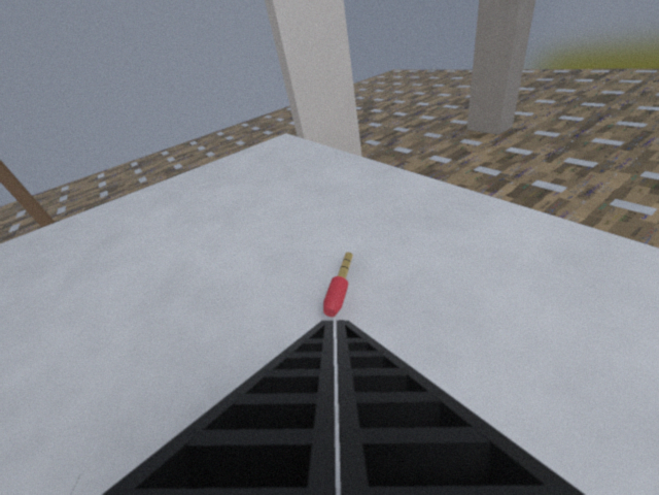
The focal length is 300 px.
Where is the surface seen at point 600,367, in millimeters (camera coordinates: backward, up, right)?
(-139, -55, 125)

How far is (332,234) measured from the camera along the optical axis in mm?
261

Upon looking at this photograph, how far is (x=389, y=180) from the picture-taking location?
1.051 feet

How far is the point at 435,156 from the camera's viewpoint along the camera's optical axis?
2205mm

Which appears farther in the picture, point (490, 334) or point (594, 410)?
point (490, 334)

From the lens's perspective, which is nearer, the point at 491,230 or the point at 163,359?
the point at 163,359

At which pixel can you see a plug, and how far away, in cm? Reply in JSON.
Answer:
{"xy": [338, 289], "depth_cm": 19.2}

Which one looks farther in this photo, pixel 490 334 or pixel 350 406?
pixel 490 334

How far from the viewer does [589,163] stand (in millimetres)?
1753

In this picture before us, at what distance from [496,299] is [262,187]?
0.283 metres

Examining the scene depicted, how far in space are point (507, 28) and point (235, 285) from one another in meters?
2.534

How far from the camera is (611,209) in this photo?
1.406 m

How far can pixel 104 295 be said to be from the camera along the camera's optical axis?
0.824ft

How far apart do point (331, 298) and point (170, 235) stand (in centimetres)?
21.4

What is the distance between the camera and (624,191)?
149.5 centimetres

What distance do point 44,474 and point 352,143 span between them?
1.286m

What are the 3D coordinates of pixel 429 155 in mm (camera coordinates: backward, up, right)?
(-2235, 687, 748)

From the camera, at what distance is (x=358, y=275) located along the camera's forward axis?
0.215 metres
